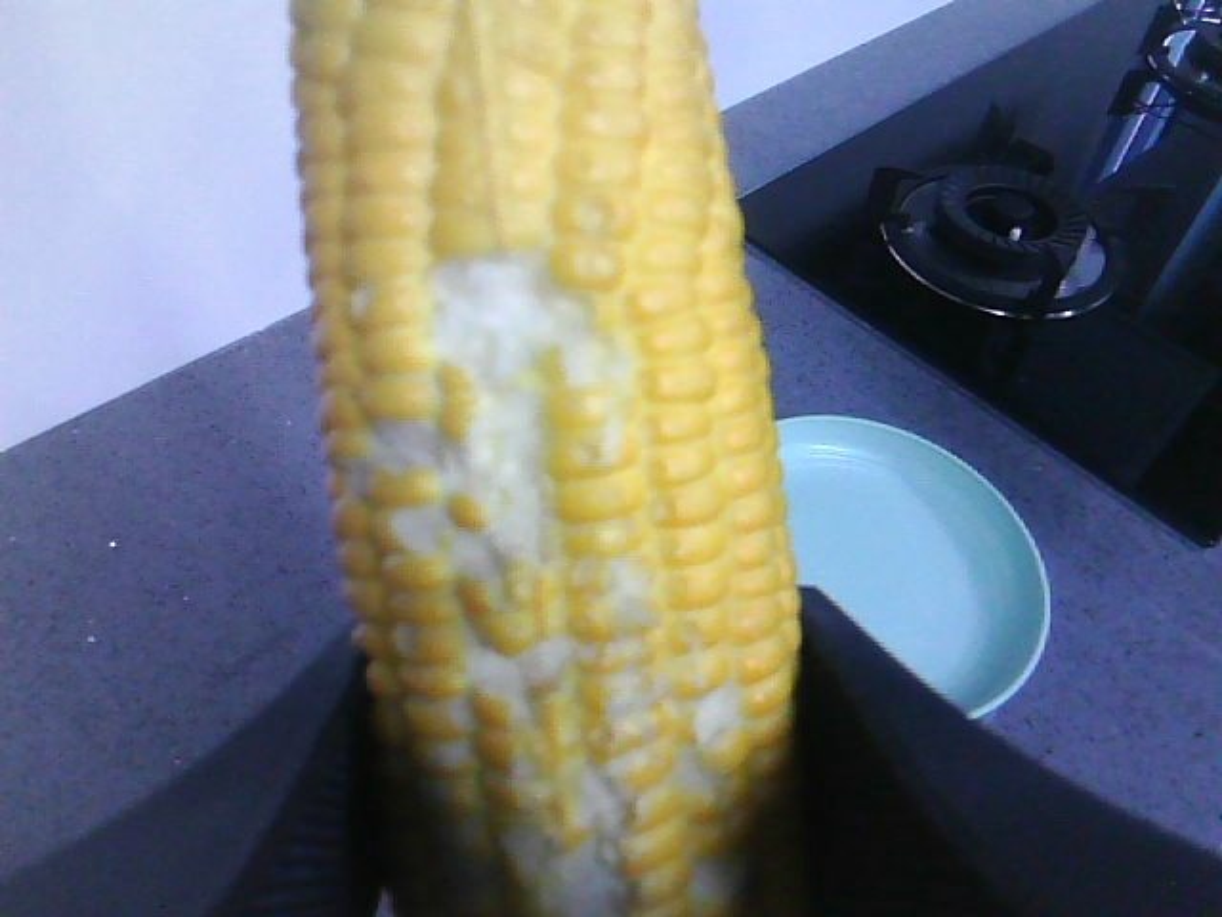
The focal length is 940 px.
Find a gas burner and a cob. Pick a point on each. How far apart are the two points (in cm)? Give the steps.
Gas burner: at (990, 237), depth: about 69.6 cm
Cob: at (548, 428), depth: about 8.6 cm
Gap across the image: about 32.6 cm
Depth gap = 69.6 - 8.6 = 61.0 cm
Total distance = sqrt(gap across the image^2 + depth gap^2) = sqrt(32.6^2 + 61.0^2) = 69.2 cm
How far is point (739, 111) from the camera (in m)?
0.86
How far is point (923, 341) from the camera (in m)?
0.67
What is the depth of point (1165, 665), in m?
0.51
